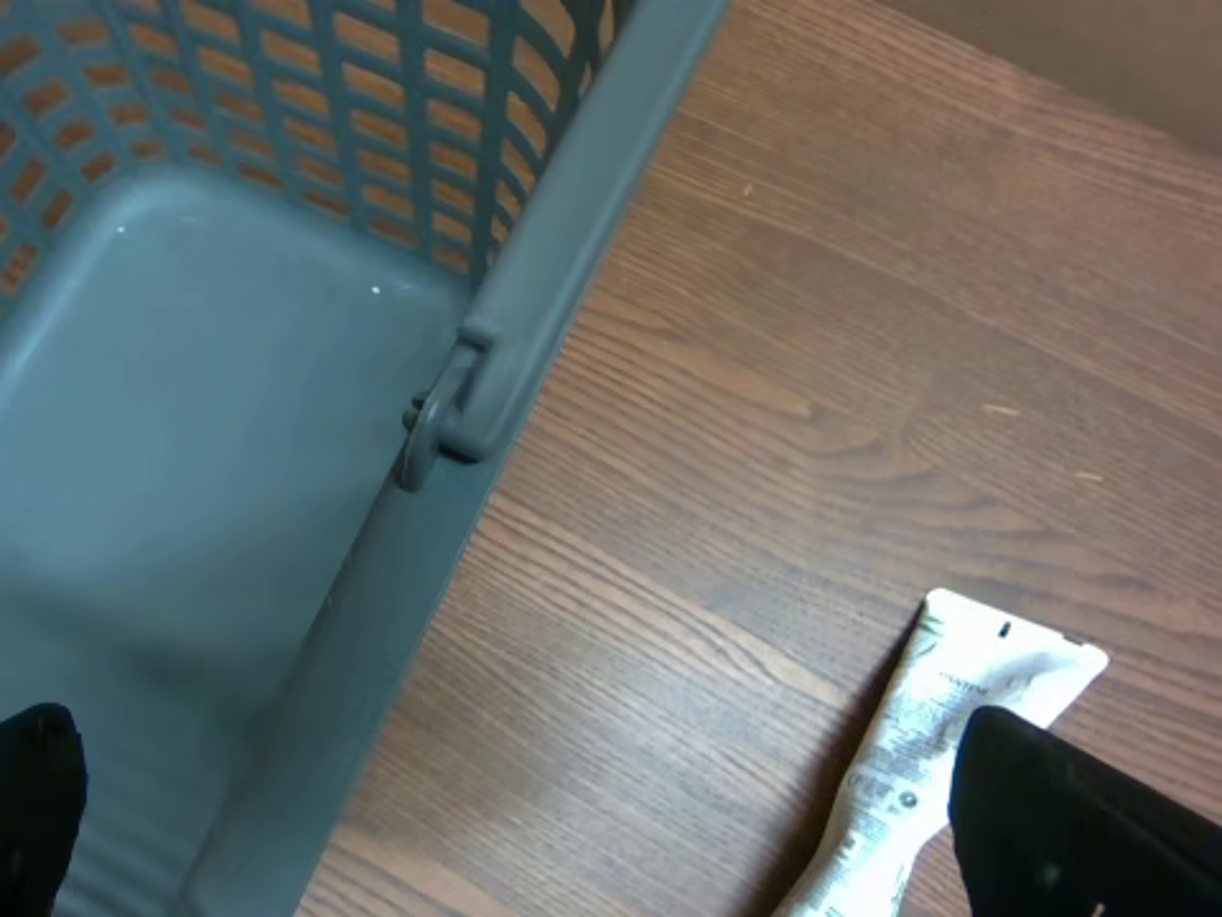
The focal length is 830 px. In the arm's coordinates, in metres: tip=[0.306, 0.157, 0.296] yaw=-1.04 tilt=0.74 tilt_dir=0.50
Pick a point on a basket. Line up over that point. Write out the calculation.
Basket: pixel (143, 255)
Going straight down, the gripper lands at: (488, 713)
Offset right in the picture ≈ -0.179 m
Offset up in the picture ≈ 0.221 m
Picture right, in the arm's axes = (cos(yaw), sin(yaw)) = (cos(-1.04), sin(-1.04)) = (0.506, -0.862)
Picture up, in the arm's axes = (-sin(yaw), cos(yaw)) = (0.862, 0.506)
Move = offset right × picture right + offset up × picture up = -0.179 × (0.506, -0.862) + 0.221 × (0.862, 0.506) = (0.100, 0.266) m
Goal = tip + move = (0.306, 0.157) + (0.100, 0.266) = (0.406, 0.423) m
Distance to move = √(0.100² + 0.266²) = 0.284 m
Lined up to begin with (within 0.02 m)? 0.284 ≥ 0.02, so no
